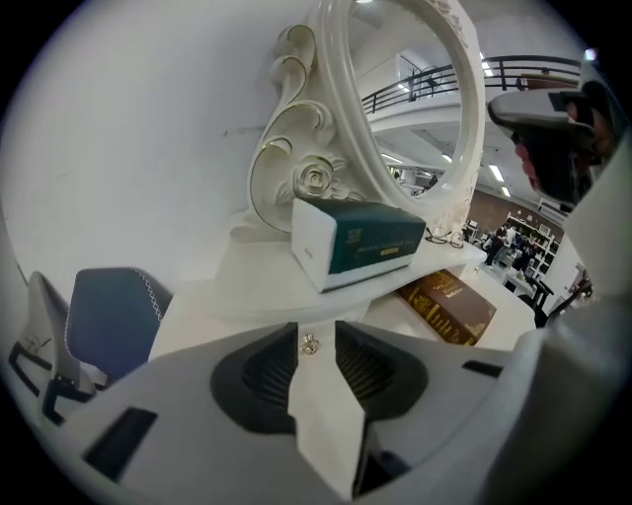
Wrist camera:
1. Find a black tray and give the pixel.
I don't see a black tray.
2. Give the pixel coordinates of the raised shelf.
(243, 287)
3. At which pixel can you see the brown book, and how far away, in centimetres?
(449, 304), 21.1 centimeters
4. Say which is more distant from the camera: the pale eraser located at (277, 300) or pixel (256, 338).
The camera can't see the pale eraser from here.
